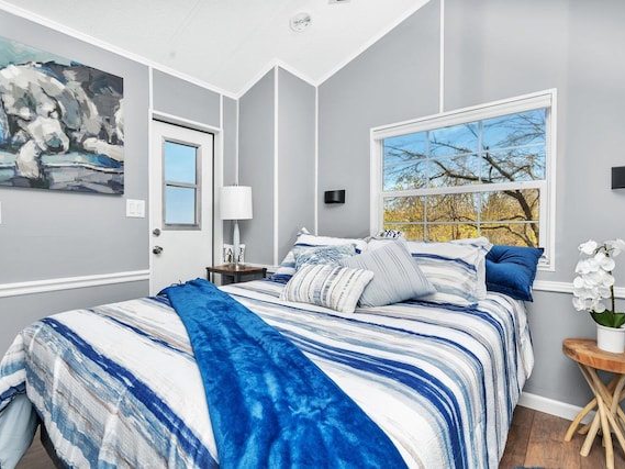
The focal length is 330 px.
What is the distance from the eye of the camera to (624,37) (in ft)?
6.10

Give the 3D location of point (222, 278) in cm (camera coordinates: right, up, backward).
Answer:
(-89, -43, -328)

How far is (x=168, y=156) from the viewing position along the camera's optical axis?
2925 millimetres

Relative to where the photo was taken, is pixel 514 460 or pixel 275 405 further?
pixel 514 460

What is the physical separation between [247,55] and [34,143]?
1739 mm

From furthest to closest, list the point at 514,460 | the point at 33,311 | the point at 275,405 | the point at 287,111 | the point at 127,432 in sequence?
the point at 287,111 → the point at 33,311 → the point at 514,460 → the point at 127,432 → the point at 275,405

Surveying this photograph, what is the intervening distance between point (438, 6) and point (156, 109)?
2350 millimetres

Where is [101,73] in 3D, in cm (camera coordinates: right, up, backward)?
(-150, 115, -236)

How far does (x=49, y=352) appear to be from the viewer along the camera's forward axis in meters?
1.23

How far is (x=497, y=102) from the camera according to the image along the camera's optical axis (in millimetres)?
2251

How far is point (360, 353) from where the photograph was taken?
41.0 inches

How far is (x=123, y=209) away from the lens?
2525 mm

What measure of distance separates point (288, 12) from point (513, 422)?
128 inches

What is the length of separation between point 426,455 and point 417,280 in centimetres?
112

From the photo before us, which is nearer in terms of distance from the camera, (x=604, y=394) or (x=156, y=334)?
(x=156, y=334)

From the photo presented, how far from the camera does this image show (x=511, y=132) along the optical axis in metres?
2.33

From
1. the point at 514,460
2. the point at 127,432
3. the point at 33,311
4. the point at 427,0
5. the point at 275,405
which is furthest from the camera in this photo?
the point at 427,0

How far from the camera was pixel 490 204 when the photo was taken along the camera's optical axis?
95.4 inches

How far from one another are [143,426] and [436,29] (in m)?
2.98

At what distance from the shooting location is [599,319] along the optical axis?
1.73m

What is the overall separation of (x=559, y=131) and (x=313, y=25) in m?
1.96

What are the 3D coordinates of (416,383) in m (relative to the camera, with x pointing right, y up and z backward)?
(0.27, -0.38, -0.85)

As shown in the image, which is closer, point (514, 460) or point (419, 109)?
point (514, 460)
